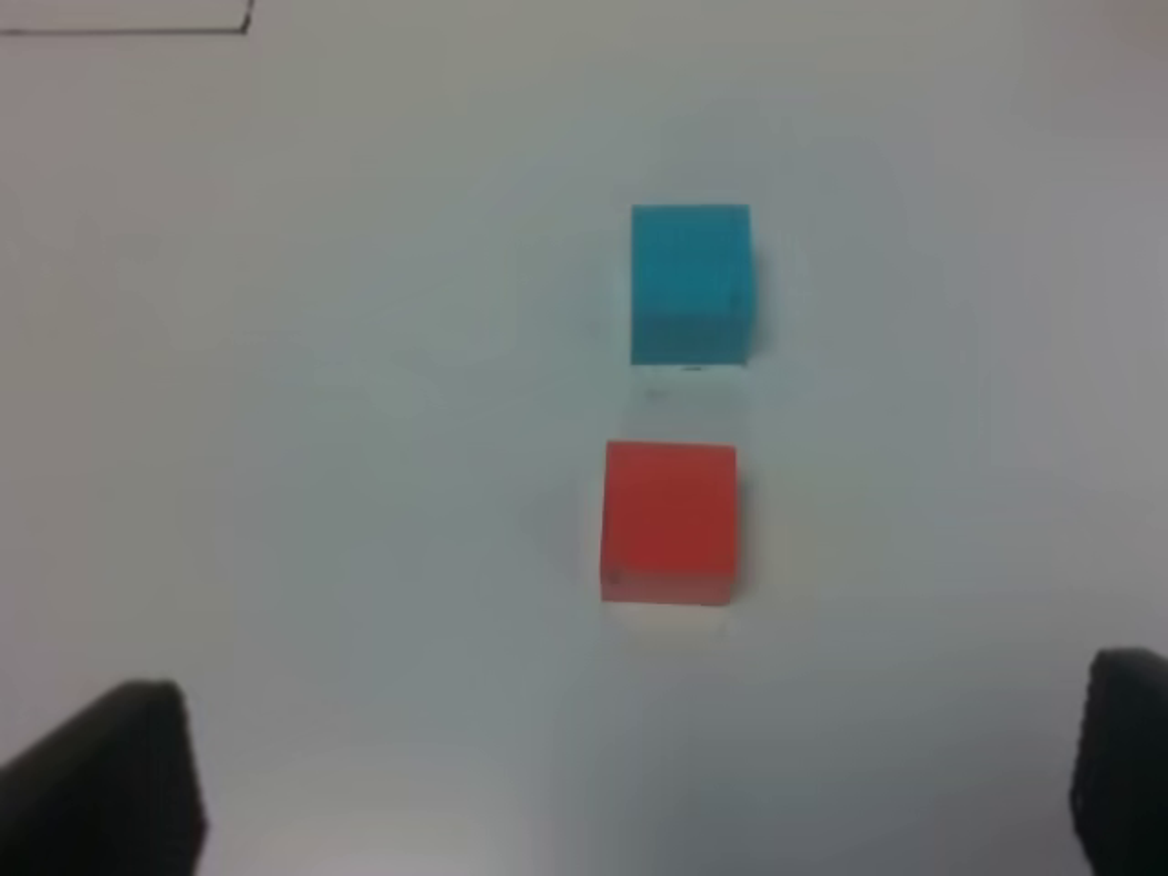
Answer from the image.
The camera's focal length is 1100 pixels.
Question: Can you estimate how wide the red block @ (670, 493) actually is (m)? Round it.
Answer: 0.04

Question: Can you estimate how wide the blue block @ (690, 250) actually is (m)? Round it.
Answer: 0.04

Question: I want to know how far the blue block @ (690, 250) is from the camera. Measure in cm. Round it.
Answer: 35

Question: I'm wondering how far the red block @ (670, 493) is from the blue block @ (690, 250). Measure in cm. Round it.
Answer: 8

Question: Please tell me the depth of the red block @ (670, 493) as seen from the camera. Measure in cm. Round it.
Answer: 32

